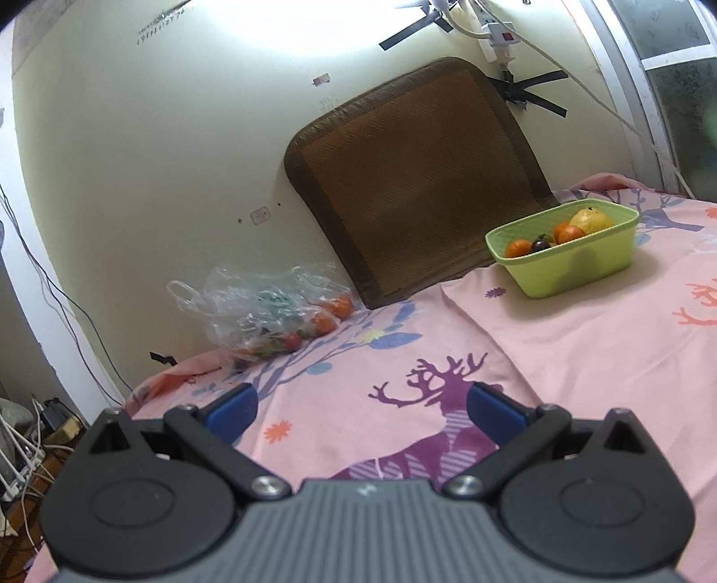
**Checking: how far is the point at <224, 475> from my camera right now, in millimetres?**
61 mm, roughly.

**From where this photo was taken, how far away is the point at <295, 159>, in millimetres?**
The point at <295, 159> sits about 490 mm away.

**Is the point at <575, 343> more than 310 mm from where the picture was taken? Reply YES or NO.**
NO

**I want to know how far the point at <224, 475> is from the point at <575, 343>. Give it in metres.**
Somewhere around 0.248 m.

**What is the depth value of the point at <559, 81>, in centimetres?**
It's roughly 44.0 cm from the lens.

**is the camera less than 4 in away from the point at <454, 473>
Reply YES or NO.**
NO

